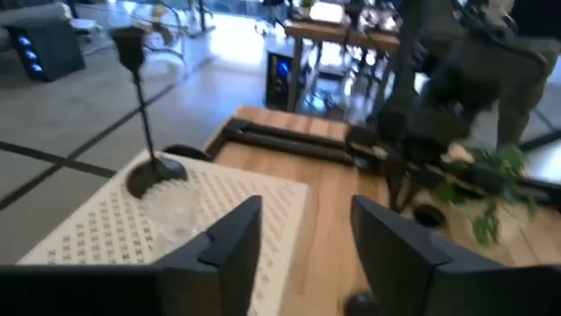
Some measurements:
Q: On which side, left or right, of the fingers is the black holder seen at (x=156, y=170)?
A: left
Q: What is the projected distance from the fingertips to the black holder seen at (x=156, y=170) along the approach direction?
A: 8.2 inches
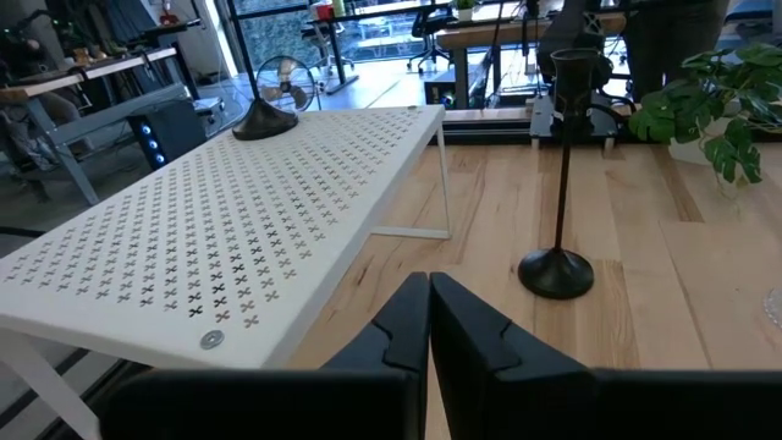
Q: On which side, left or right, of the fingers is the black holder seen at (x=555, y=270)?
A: right
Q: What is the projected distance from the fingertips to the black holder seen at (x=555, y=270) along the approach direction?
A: 9.7 inches
